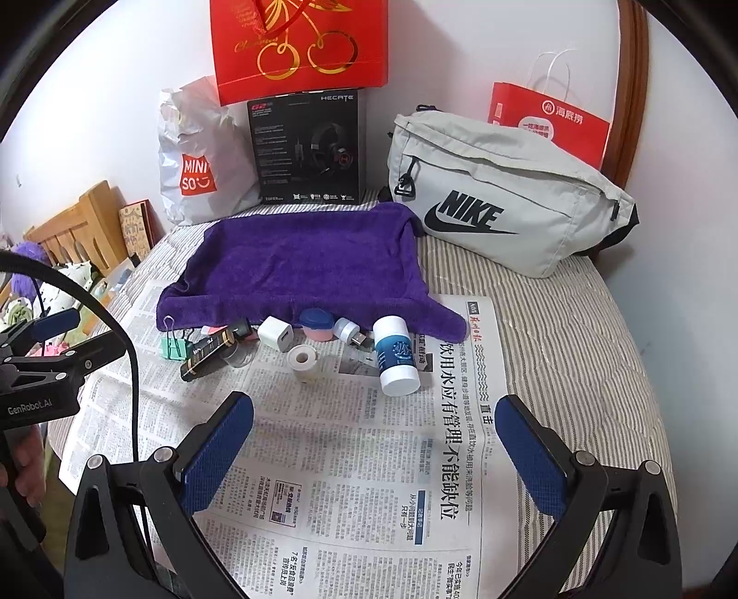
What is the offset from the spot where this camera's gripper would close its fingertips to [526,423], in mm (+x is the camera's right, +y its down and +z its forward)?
(51, 1, -46)

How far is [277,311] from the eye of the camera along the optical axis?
0.31 m

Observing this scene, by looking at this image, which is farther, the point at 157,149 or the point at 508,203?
the point at 157,149

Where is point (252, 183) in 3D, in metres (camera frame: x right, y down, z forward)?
(-0.255, -0.270, 0.507)

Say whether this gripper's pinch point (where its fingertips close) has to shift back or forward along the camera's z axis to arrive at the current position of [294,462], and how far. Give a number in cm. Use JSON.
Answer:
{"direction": "forward", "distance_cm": 8.7}

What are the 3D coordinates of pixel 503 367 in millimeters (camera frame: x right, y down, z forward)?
(139, 58, 282)

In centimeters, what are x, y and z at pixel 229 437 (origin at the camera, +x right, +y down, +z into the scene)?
(-5.1, 4.4, 8.4)

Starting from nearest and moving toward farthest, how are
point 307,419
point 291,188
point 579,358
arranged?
point 307,419 < point 579,358 < point 291,188

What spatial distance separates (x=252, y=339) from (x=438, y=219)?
31.6 cm

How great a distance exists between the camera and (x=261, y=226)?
442 mm

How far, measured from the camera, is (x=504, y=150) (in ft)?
1.12

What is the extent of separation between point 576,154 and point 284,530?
67.8cm

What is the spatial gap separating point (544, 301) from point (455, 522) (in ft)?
1.04

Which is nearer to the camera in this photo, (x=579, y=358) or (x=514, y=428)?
(x=514, y=428)

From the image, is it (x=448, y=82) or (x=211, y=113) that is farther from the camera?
(x=448, y=82)

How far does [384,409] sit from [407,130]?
391 mm

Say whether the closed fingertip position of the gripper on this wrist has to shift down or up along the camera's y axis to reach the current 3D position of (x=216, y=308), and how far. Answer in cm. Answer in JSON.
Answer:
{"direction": "up", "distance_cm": 4.3}

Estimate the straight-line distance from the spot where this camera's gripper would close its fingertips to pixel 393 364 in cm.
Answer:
12.6

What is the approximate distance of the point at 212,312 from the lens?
0.994 feet

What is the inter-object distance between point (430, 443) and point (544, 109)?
53.4cm

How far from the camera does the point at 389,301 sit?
30.1 centimetres

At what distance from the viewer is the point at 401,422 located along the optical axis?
244 millimetres

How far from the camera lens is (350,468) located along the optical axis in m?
0.21

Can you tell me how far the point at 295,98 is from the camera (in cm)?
37.4

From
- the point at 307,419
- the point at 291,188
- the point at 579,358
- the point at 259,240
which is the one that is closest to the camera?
the point at 307,419

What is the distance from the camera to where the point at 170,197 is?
45.7 centimetres

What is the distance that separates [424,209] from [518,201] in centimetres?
14.8
